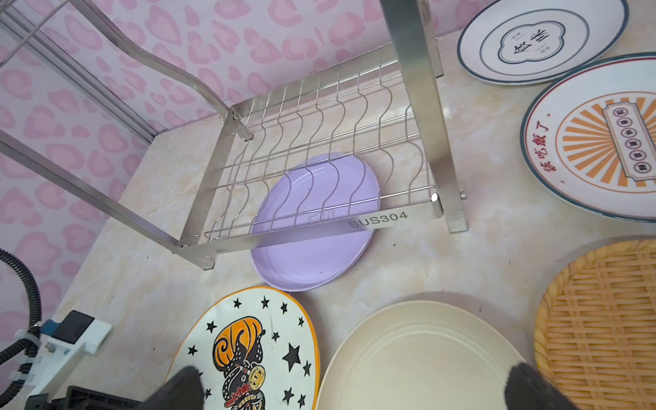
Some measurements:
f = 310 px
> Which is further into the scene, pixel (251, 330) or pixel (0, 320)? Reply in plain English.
As for pixel (251, 330) and pixel (0, 320), the farther away is pixel (0, 320).
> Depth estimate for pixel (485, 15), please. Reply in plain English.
Pixel (485, 15) appears at a camera distance of 0.466 metres.
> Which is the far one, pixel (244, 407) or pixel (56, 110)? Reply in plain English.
As for pixel (244, 407) and pixel (56, 110), the farther away is pixel (56, 110).
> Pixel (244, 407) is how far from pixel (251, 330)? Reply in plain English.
The distance separating pixel (251, 330) and pixel (244, 407) is roughly 0.076 metres.
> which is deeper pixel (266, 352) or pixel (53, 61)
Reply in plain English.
Between pixel (266, 352) and pixel (53, 61), the greater distance from the camera belongs to pixel (53, 61).
